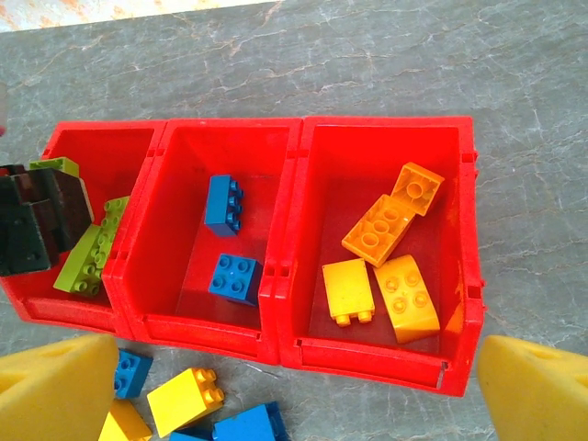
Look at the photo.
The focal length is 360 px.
How far are you from the red plastic three-bin tray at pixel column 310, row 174? Measure from the fingertips.
0.187 meters
